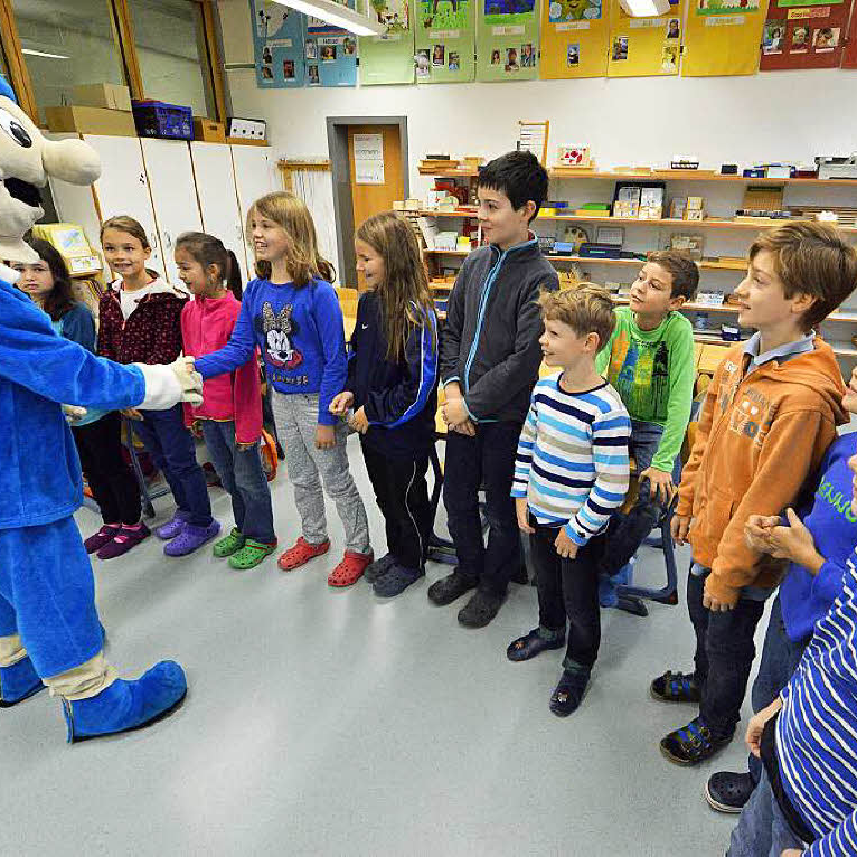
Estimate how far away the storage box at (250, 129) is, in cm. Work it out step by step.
Endpoints: (227, 128), (268, 130)
Physical size ≈ 36.8 cm
Apparent size = √((268 - 227)² + (130 - 128)²) = 41 px
Focal length ≈ 590 px
Distance = focal length × physical size / apparent size = 590 × 36.8 / 41 = 529.6 cm
